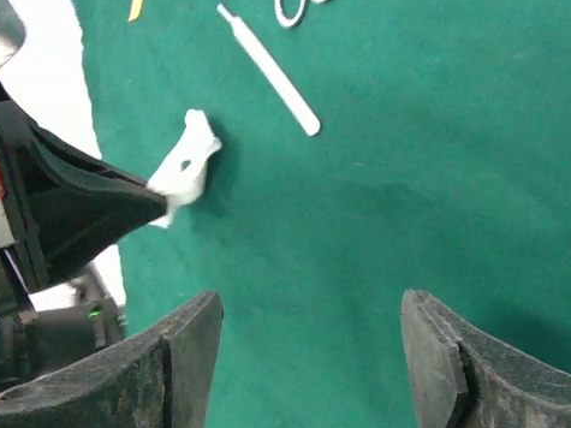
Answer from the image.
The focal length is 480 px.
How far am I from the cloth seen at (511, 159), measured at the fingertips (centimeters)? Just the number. 8.2
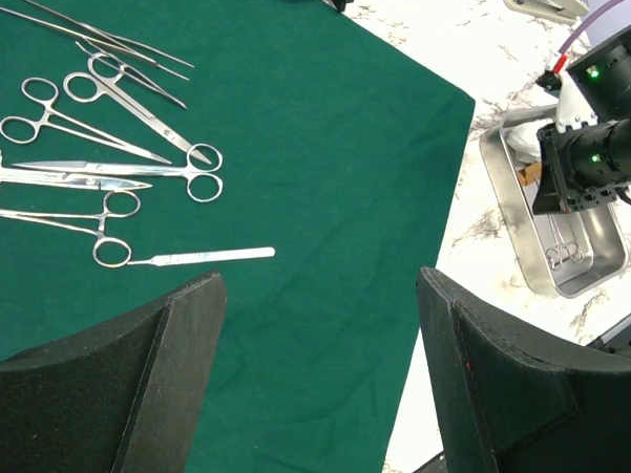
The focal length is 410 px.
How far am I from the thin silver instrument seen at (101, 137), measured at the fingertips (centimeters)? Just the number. 29.7
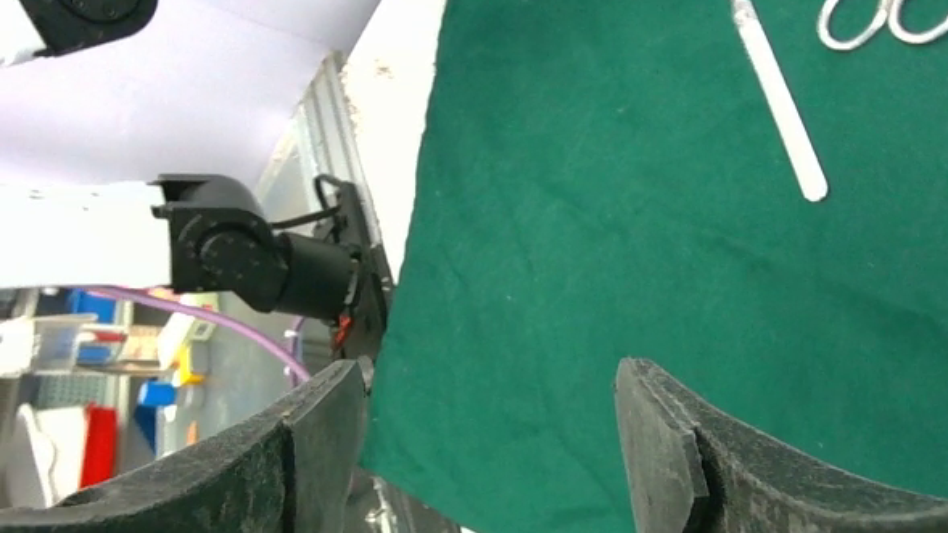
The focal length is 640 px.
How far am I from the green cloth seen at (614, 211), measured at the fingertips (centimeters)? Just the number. 18.1
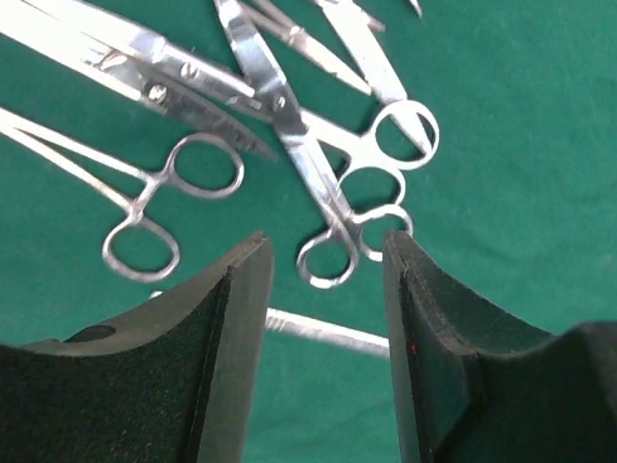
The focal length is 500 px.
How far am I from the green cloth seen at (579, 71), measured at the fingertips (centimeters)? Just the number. 14.1
